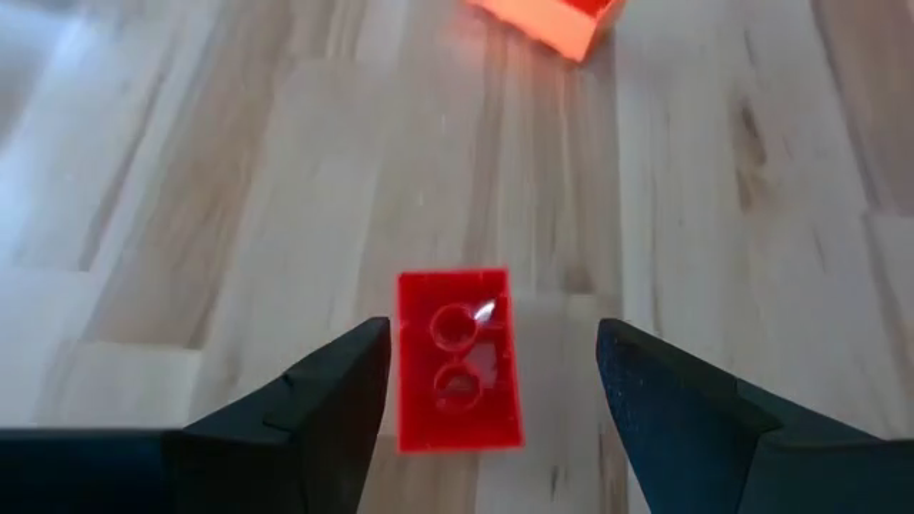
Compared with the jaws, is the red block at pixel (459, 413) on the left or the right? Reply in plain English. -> The side of the gripper that the red block at pixel (459, 413) is on is the left.
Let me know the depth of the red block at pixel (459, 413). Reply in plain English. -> The red block at pixel (459, 413) appears at a camera distance of 122 mm.
